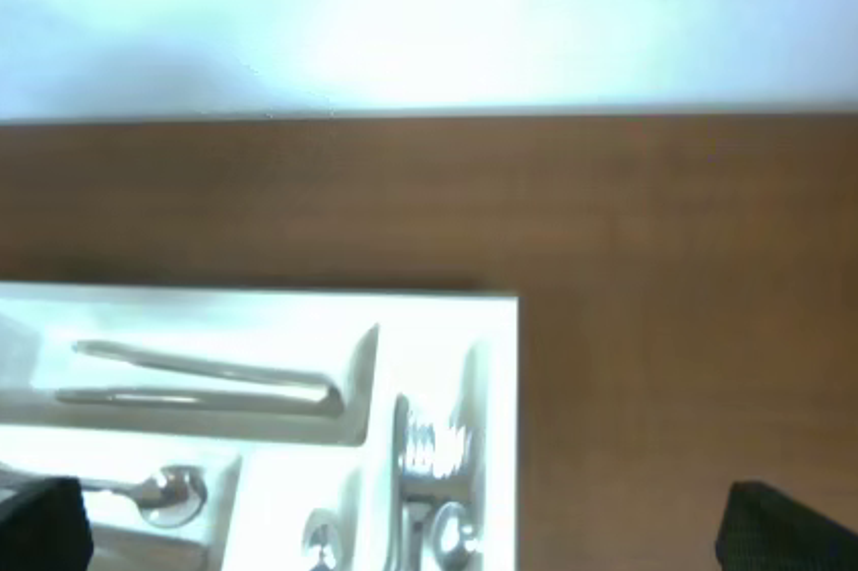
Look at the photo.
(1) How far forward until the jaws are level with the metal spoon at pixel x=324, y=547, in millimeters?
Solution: Around 247 millimeters forward.
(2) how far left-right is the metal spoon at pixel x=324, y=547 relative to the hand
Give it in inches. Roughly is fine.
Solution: About 2 inches left, I think.
